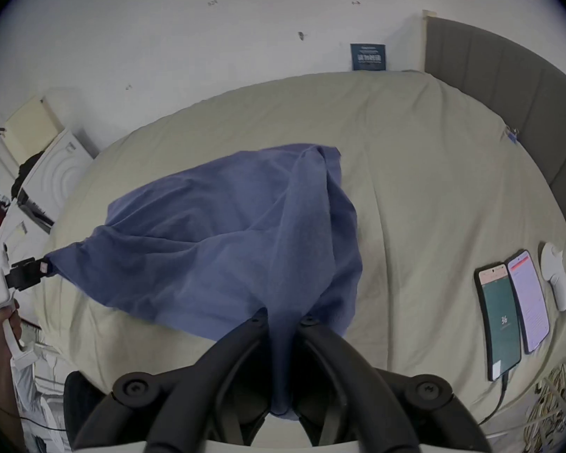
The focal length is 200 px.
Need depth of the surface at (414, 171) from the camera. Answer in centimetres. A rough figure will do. 29
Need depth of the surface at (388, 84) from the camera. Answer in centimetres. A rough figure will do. 50
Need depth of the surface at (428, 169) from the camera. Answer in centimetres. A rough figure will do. 28
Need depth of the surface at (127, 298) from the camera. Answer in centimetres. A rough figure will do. 24
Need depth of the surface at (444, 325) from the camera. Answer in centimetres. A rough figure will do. 17
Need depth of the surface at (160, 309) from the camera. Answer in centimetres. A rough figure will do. 23
